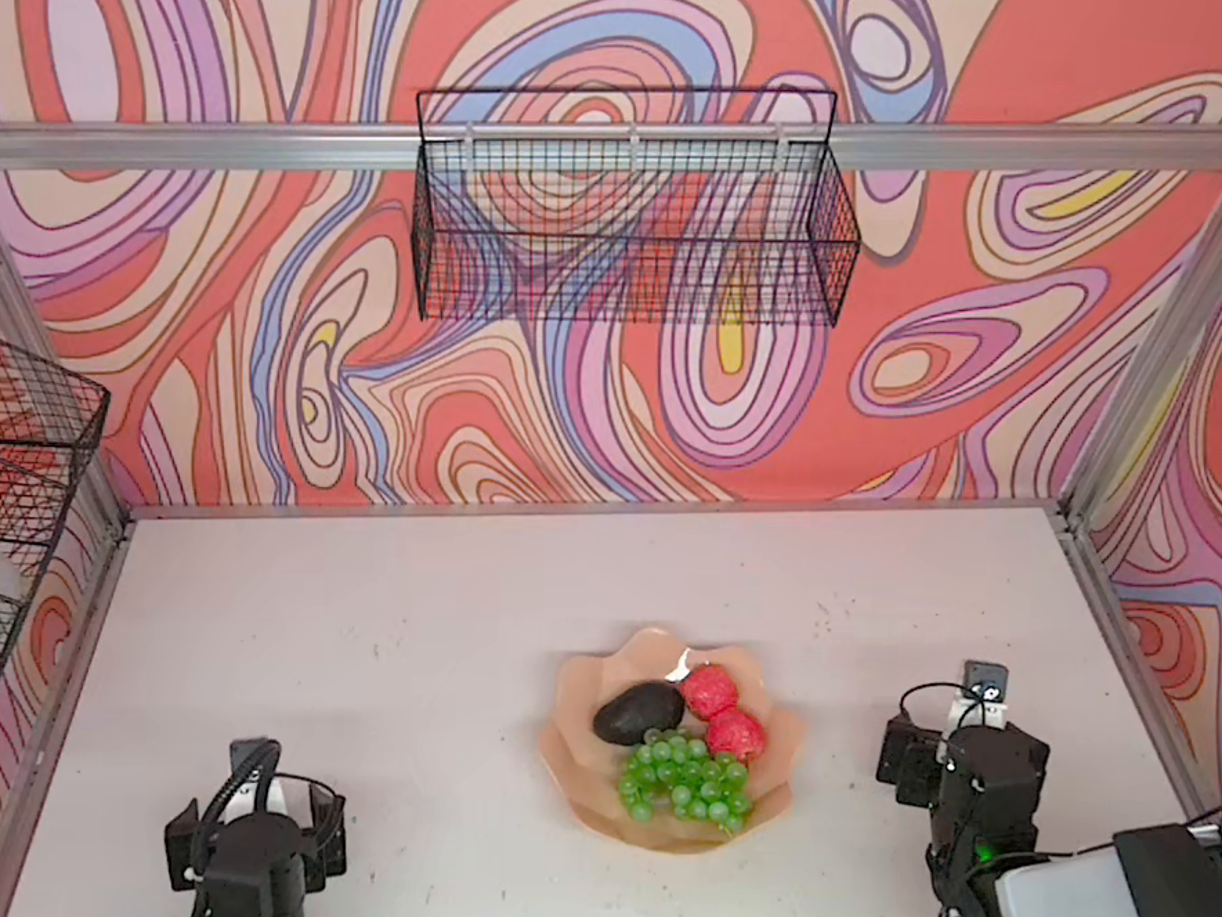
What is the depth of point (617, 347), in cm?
112.5
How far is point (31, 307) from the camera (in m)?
1.039
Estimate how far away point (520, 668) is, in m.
1.072
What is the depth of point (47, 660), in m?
1.127
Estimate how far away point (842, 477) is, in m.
1.256
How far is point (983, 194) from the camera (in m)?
0.992
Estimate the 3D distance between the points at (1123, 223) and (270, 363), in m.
0.897
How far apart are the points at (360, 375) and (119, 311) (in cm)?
25.5
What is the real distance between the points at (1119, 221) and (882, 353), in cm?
25.2
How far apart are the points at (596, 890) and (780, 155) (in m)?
0.685
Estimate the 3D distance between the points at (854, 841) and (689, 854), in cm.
15.4
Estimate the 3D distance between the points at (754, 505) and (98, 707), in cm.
81.0
